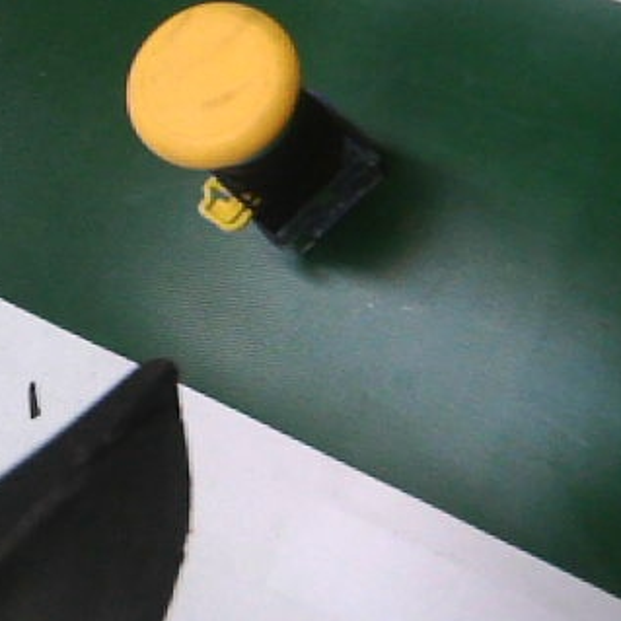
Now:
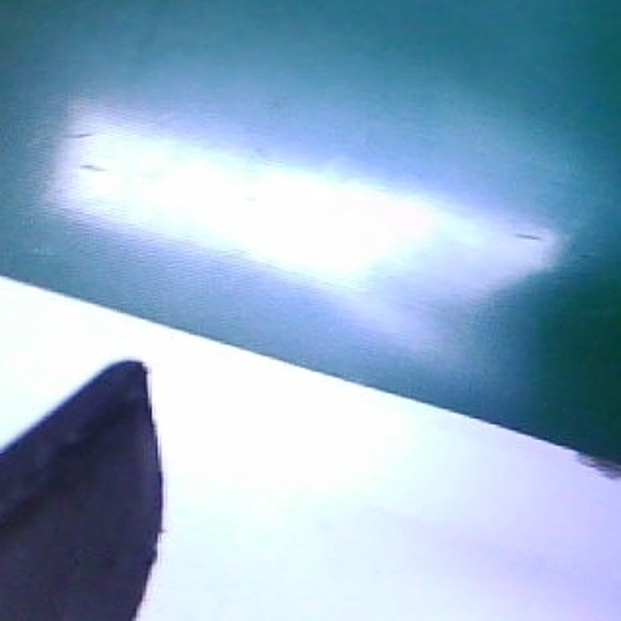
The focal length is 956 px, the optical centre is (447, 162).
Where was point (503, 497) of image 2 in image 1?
out of view
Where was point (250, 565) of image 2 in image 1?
out of view
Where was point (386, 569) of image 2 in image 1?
out of view
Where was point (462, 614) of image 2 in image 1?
out of view
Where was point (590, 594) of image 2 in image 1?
out of view
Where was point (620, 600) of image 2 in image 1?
out of view
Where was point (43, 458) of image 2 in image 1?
on the gripper
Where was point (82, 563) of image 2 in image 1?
on the gripper
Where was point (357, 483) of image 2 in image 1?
out of view
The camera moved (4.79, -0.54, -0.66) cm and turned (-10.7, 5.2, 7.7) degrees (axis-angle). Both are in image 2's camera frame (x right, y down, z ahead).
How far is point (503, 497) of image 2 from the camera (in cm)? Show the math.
Match in image 1: out of view, so can't triangulate
Estimated depth ≈ 30.8 cm
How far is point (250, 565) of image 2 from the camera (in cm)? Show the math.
Match in image 1: out of view, so can't triangulate
Estimated depth ≈ 31.1 cm
